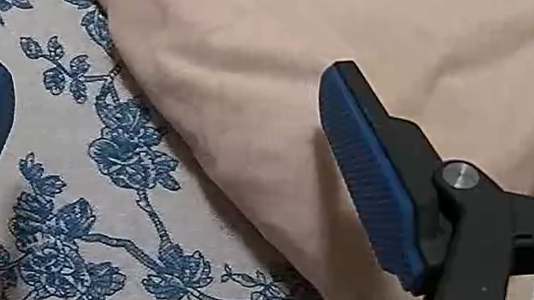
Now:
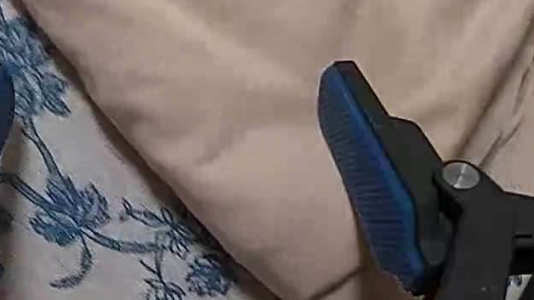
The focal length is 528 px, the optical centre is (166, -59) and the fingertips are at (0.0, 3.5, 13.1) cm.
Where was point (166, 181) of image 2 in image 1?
[274, 245]
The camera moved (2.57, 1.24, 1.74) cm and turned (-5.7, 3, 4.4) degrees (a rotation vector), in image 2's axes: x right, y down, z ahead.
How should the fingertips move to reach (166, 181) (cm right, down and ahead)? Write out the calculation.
In image 1: (274, 245)
Lens distortion: too large to triangulate
Depth by eye: about 11.2 cm
Right of the camera: about 0.0 cm
Down from the camera: about 5.5 cm
Offset = (right, down, depth) - fingertips = (0.0, 5.5, 11.2) - (0.0, 3.5, 13.1) = (0.0, 2.0, -1.9) cm
Would closing now pinch that exact spot? maybe
